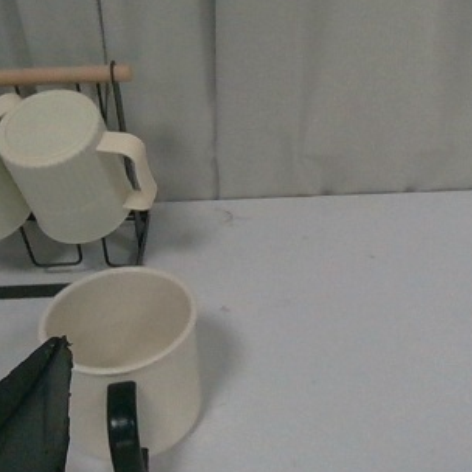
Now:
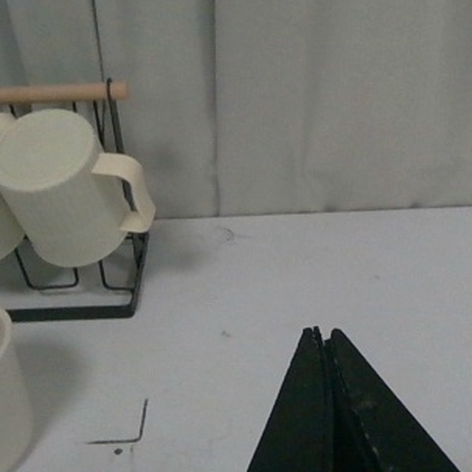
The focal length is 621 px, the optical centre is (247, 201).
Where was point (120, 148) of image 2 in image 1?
[123, 129]
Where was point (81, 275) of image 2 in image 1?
[85, 253]
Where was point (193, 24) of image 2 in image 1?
[194, 9]
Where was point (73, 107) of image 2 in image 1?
[77, 89]
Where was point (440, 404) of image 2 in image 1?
[430, 374]
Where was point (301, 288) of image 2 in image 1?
[298, 266]
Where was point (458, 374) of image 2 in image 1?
[449, 347]
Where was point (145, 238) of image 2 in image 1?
[146, 218]
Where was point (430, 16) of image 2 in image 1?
[424, 2]
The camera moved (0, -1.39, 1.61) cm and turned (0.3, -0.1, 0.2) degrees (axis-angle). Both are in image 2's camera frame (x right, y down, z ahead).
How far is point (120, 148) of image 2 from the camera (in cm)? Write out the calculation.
Same point in image 1: (123, 129)
Lens distortion: small
Without the rotation = (123, 129) rotated by (-0.3, 0.1, -0.2) degrees = (124, 133)
Parallax in y = 133 - 148 = -15 px
Pixels from centre = 133 - 201 = -68 px
Depth = (focal length * move down - pixels from centre * move ahead) / parallax = (621 * (-1.39) - (-68) * 1.61) / (-15) = (-863.19 - (-109.48)) / (-15) = -753.71 / (-15) = 50.2 cm
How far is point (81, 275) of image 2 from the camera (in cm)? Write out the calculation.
Same point in image 1: (85, 253)
Lens distortion: small
Without the rotation = (85, 253) rotated by (-0.3, 0.1, -0.2) degrees = (86, 257)
Parallax in y = 257 - 275 = -18 px
Pixels from centre = 257 - 201 = 56 px
Depth = (focal length * move down - pixels from centre * move ahead) / parallax = (621 * (-1.39) - 56 * 1.61) / (-18) = (-863.19 - 90.16) / (-18) = -953.35 / (-18) = 53.0 cm
